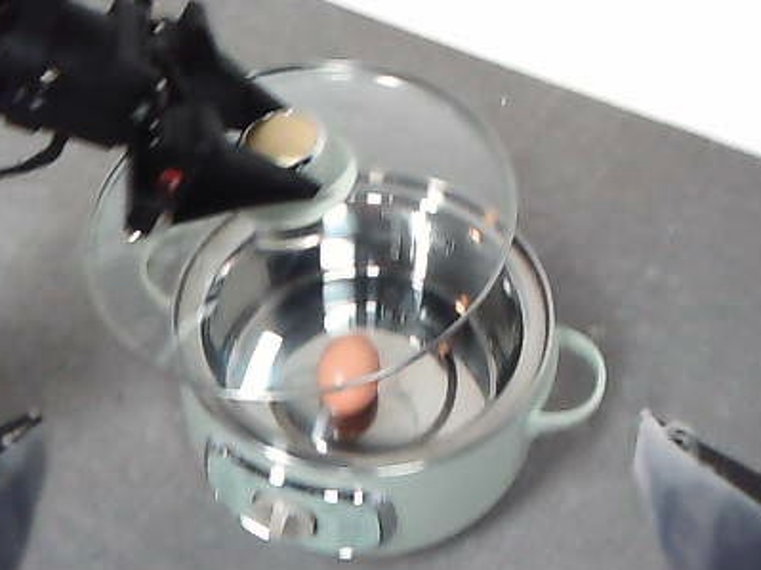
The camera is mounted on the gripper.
**Question:** How far is the egg located at <349, 359> from the end of the gripper fingers in cm?
**Answer:** 43.4 cm.

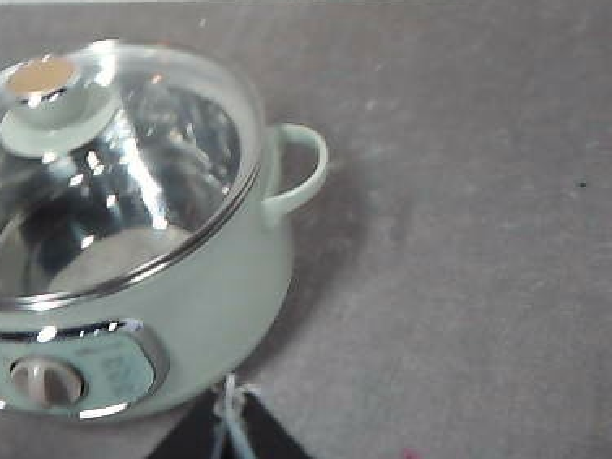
**Question:** How far is the lid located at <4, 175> from the end of the gripper fingers in cm?
**Answer:** 43.4 cm.

